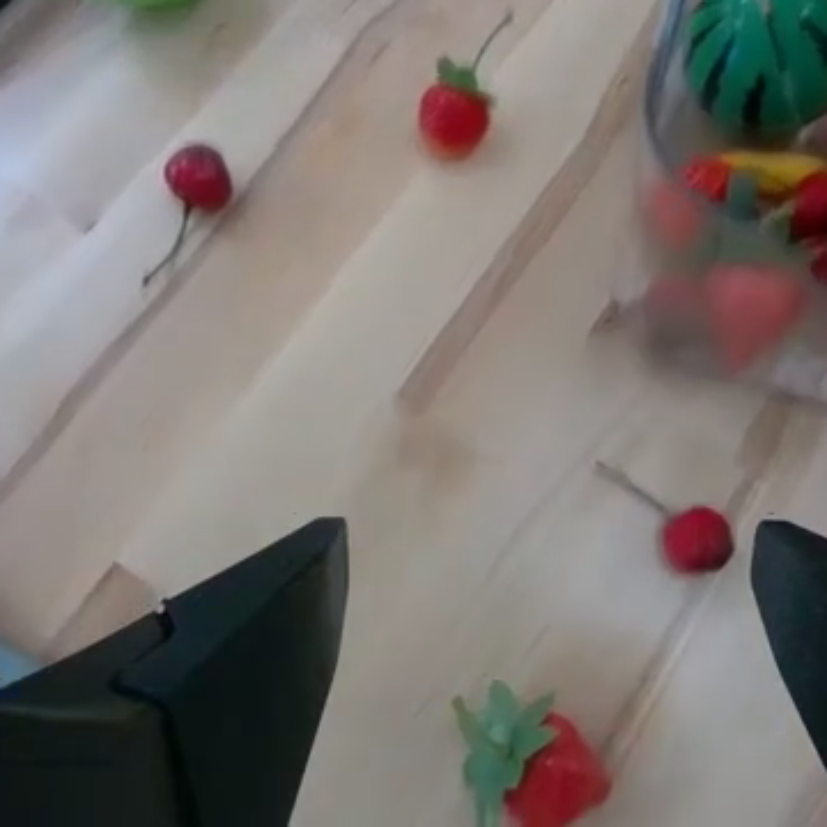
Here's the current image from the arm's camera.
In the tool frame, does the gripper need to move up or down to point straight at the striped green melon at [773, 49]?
Move up.
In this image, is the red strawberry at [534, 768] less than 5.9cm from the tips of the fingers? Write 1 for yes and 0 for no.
0
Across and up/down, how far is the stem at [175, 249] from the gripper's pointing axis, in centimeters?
It's 12.5cm left and 2.2cm up in the gripper's frame.
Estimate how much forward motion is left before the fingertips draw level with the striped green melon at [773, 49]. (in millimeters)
Close to 168mm.
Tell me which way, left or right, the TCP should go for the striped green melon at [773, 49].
Right.
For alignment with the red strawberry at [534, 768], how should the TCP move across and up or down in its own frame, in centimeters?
Move 0.3cm right and 10.8cm down.
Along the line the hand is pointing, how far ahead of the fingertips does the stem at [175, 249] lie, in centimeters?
18.1cm in the pointing direction.
